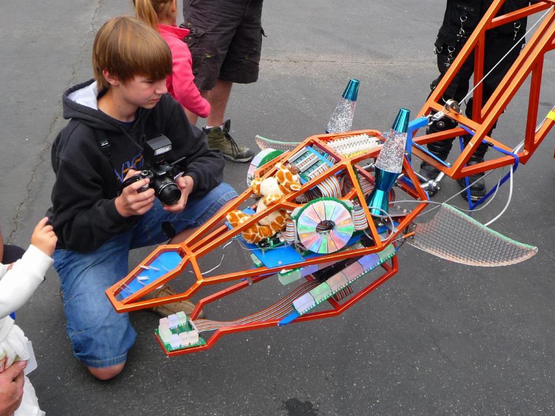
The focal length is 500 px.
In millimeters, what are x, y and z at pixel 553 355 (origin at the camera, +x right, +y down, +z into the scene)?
(1205, 646, 2171)

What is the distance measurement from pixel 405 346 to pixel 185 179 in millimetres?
1174

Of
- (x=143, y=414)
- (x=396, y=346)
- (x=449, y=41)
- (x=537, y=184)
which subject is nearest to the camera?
(x=143, y=414)

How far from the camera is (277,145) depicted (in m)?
2.06

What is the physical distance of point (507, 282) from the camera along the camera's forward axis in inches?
100

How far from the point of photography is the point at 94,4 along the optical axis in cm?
581

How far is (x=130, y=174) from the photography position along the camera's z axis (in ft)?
5.51

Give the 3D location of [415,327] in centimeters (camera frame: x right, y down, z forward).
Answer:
(62, 54, 226)

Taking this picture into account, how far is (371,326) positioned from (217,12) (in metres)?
1.91

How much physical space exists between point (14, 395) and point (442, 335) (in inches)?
66.5

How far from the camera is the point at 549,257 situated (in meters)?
2.73

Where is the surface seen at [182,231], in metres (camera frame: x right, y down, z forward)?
(-0.42, 0.10, 2.20)

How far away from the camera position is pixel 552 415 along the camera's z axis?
6.27ft

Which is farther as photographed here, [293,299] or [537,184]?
[537,184]

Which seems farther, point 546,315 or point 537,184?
point 537,184

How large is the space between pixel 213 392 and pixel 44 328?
0.79 meters

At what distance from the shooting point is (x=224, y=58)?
3054 mm

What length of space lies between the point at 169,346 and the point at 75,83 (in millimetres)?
3171

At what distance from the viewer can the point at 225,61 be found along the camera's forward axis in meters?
3.16

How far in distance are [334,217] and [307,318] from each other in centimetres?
48

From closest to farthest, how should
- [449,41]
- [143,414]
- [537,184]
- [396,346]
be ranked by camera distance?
[143,414], [396,346], [449,41], [537,184]

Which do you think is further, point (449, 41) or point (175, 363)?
point (449, 41)

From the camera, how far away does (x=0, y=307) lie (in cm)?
133
